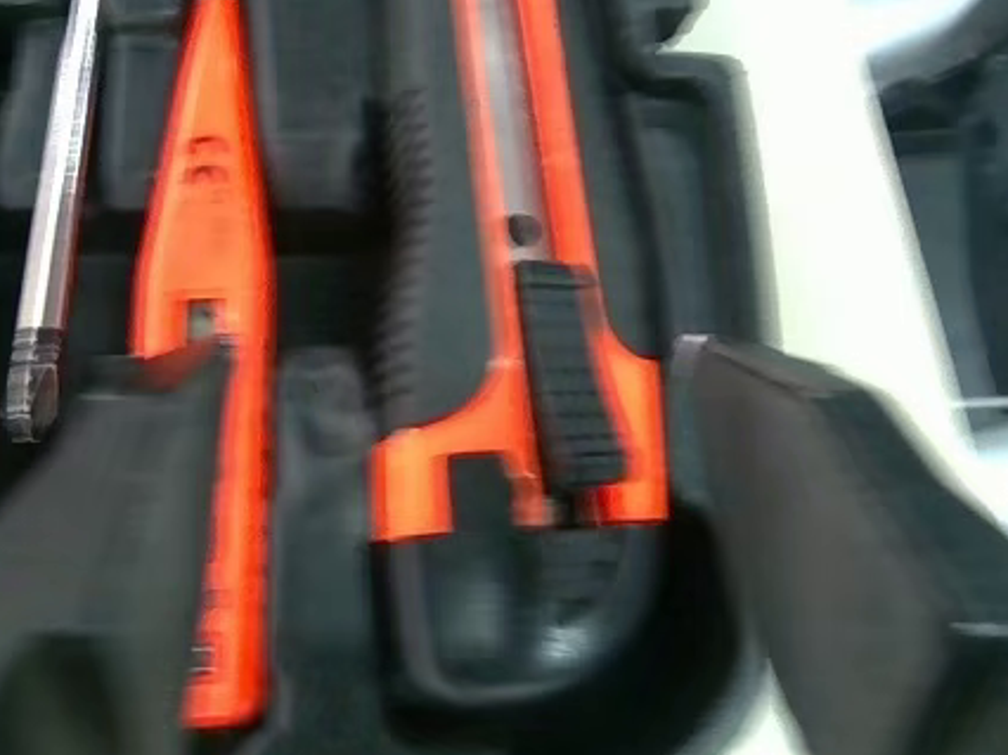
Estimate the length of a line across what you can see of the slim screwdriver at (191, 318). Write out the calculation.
True size ≈ 1.9 cm
Edge pixels: (133, 318), (275, 318)
Size in pixels = 275 − 133 = 142 px
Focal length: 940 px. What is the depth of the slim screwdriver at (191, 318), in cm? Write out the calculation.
Distance from the camera = focal length × true size ÷ size in pixels = 940 × 1.9 ÷ 142 = 12.6 cm
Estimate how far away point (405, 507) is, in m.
0.115
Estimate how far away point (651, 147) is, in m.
0.142
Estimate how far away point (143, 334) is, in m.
0.126
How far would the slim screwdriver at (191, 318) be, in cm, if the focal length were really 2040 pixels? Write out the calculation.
Distance from the camera = focal length × true size ÷ size in pixels = 2040 × 1.9 ÷ 142 = 27.3 cm
